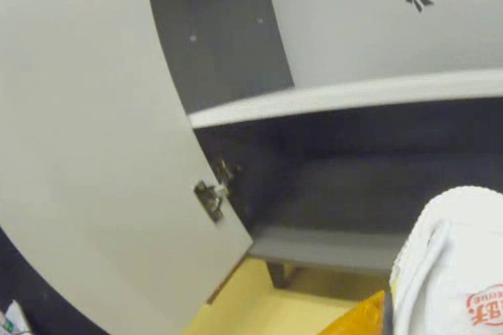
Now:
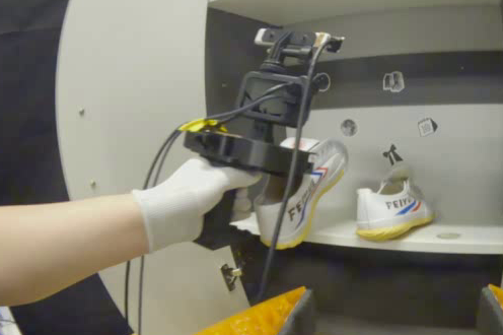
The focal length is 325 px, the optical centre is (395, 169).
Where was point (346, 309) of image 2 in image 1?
[391, 215]
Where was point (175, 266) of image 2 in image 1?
[125, 202]
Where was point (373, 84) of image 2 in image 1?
out of view
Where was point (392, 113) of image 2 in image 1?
out of view
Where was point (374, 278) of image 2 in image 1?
[420, 172]
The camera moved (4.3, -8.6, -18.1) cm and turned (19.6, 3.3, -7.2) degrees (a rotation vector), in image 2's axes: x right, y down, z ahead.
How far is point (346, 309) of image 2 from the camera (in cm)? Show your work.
Match in image 1: (391, 215)
Lens distortion: too large to triangulate
Estimated depth ≈ 54.1 cm
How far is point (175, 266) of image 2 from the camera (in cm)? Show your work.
Match in image 1: (125, 202)
Lens distortion: too large to triangulate
Estimated depth ≈ 37.7 cm
